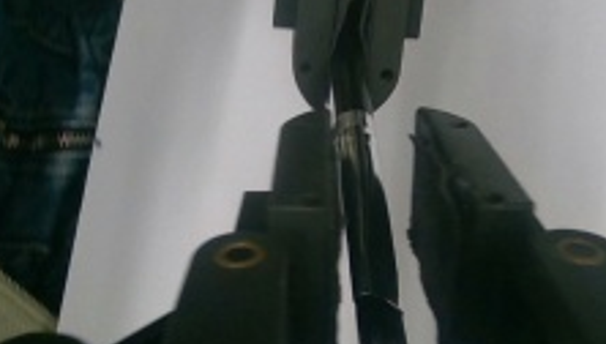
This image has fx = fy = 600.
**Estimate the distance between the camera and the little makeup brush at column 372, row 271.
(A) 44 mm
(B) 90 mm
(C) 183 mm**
(B) 90 mm

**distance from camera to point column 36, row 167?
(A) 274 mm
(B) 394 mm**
(A) 274 mm

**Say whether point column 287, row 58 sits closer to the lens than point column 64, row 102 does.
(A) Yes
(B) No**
(A) Yes

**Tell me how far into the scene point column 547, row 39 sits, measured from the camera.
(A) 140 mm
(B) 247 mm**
(B) 247 mm

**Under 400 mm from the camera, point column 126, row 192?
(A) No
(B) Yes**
(B) Yes

